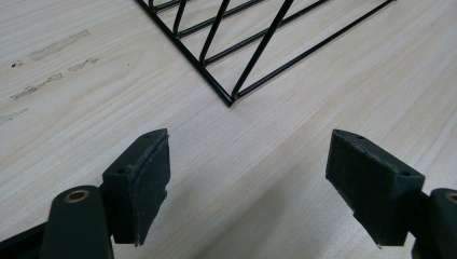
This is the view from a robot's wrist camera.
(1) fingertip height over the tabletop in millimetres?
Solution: 19 mm
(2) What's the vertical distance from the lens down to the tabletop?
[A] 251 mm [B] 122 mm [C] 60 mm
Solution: B
